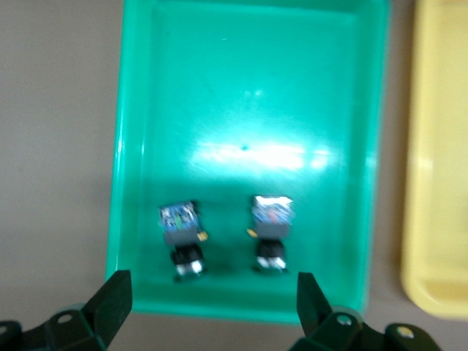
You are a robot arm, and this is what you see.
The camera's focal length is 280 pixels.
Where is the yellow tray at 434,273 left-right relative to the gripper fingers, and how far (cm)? right 22.0
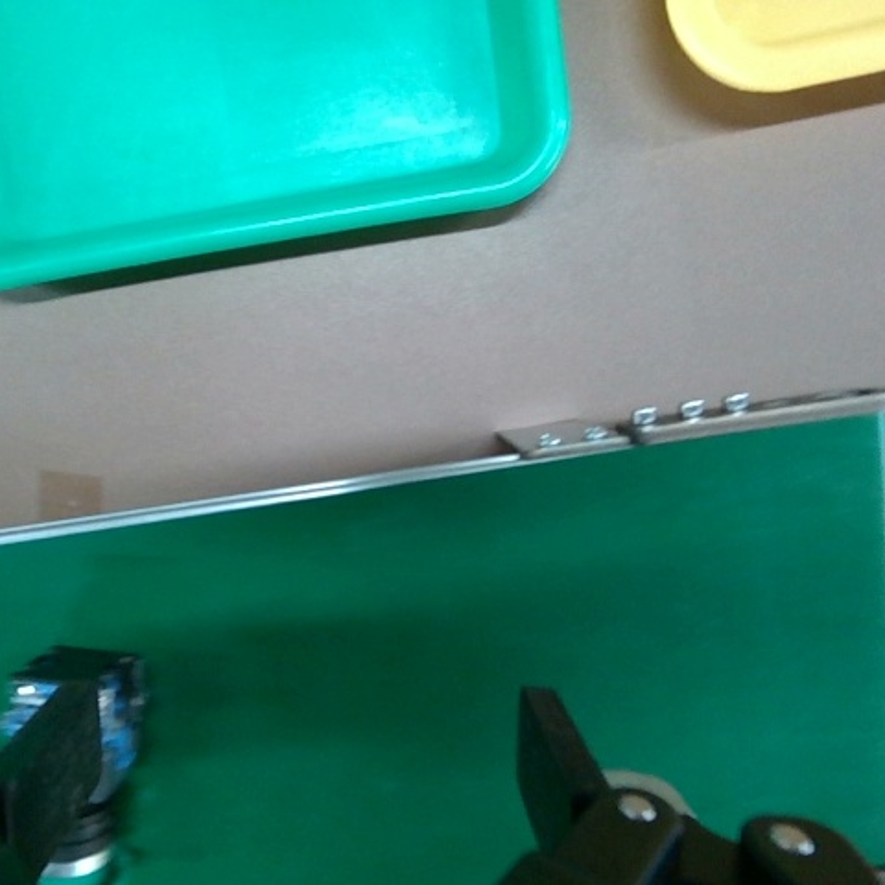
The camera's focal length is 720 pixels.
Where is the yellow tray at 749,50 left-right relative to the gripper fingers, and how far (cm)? right 14.3
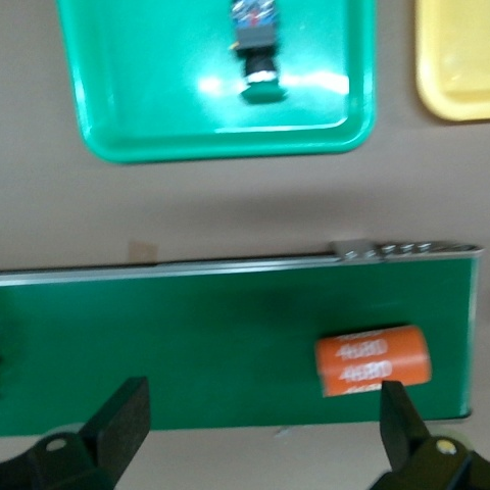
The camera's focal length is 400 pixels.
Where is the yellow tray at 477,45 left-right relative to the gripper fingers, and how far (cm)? right 16.9
